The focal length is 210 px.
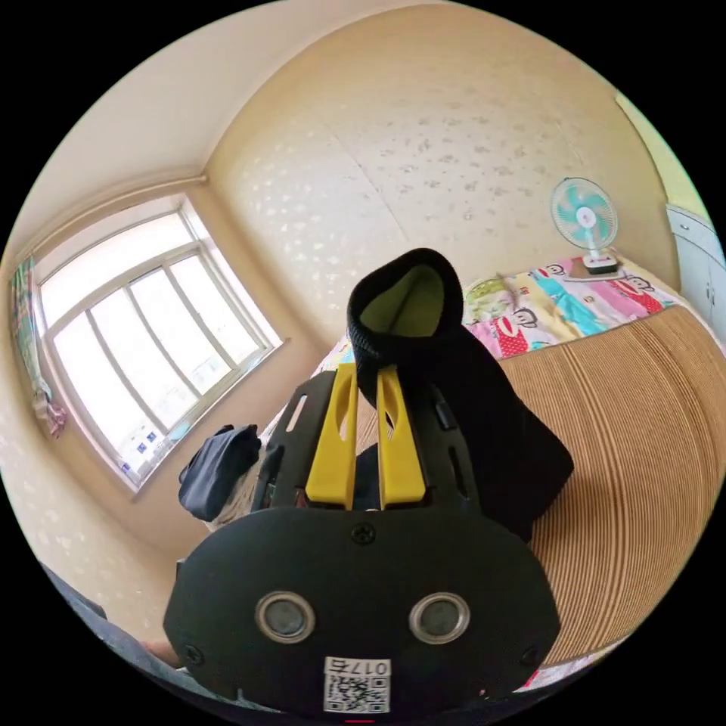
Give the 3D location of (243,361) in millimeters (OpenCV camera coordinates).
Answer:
(-1057, -79, 1723)

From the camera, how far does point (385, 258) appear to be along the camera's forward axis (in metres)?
1.260

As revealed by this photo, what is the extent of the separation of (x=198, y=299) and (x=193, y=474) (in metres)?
1.613

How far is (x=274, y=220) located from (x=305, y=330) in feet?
3.397

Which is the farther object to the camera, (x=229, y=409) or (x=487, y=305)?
(x=229, y=409)

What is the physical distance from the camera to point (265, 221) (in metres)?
1.415

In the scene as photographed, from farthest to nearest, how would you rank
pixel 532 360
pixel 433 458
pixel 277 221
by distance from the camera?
pixel 277 221, pixel 532 360, pixel 433 458

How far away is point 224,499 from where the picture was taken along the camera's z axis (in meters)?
0.446

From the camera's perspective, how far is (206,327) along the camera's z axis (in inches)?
58.82

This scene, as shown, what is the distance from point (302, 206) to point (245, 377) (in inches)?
53.55

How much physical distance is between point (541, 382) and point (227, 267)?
2229 mm

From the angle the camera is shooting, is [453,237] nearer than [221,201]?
Yes

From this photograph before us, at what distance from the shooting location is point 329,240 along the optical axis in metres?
1.330

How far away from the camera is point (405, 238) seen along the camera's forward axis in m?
1.124

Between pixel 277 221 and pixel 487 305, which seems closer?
pixel 487 305

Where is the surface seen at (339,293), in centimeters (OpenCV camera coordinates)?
(-16.9, -59.8, 156.9)

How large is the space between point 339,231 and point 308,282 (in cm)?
51.5

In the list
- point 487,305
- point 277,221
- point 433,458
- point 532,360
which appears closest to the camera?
point 433,458

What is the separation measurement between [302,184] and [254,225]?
0.635 m

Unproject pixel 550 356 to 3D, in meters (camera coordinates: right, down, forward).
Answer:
(0.560, -0.042, 0.484)

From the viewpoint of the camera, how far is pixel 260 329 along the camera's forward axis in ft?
5.984

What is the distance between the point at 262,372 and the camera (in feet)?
5.398

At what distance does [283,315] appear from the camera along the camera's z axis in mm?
1861
